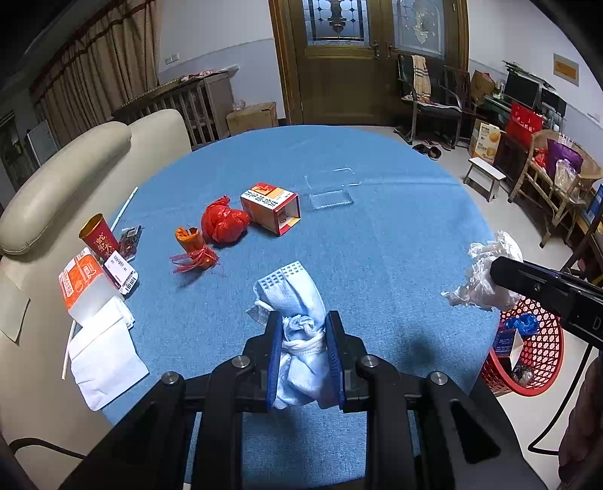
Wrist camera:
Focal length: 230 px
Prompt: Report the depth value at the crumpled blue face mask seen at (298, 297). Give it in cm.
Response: approximately 11.8 cm

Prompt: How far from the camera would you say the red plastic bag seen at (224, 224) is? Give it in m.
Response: approximately 0.313 m

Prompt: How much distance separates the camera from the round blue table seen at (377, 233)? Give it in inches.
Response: approximately 12.7 in

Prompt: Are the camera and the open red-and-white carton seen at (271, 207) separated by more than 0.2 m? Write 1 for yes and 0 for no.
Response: 1

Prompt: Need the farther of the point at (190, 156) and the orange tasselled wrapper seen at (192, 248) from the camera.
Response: the point at (190, 156)

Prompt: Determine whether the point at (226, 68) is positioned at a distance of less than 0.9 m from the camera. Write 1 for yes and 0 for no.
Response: 0

